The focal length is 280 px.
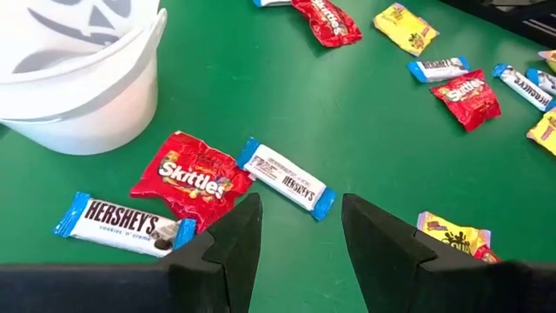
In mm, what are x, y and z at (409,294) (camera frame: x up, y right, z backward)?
(-30, 29, -63)

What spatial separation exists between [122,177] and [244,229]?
0.650 feet

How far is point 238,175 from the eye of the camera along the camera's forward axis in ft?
0.81

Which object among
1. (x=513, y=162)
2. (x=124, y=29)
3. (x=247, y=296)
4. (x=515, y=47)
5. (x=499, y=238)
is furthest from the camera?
(x=515, y=47)

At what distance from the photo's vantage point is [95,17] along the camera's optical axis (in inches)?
9.48

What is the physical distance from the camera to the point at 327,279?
0.23 meters

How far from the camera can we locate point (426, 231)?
258 mm

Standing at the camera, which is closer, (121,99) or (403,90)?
(121,99)

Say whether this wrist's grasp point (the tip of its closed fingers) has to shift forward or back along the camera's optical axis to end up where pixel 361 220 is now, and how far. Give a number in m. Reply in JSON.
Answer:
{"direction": "back", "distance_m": 0.023}

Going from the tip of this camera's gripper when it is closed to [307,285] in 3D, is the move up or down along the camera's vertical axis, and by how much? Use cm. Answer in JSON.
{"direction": "down", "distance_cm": 8.3}

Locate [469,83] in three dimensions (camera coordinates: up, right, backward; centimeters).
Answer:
(9.4, 23.9, -35.2)

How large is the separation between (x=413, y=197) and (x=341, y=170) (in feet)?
0.26

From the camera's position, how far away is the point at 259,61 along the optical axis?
0.31 m

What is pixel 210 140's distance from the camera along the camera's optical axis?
26.2 centimetres

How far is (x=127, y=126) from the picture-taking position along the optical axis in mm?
224

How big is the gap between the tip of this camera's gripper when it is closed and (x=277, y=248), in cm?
13.7

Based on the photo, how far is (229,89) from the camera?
29.0cm

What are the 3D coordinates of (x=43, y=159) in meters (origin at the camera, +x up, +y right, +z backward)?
(-0.001, -0.190, -0.224)

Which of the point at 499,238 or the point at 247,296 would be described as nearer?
the point at 247,296

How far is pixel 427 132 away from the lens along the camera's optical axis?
0.32 meters

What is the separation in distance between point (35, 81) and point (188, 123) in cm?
13.5

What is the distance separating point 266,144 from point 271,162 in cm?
2.3

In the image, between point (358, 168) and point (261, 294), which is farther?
point (358, 168)

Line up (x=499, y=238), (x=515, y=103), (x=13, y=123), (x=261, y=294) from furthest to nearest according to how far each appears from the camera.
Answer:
(x=515, y=103), (x=499, y=238), (x=261, y=294), (x=13, y=123)

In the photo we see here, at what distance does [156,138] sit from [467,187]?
32.0cm

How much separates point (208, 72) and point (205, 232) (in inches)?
9.92

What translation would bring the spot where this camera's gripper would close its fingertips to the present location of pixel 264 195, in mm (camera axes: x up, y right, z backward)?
(-13, -24, -141)
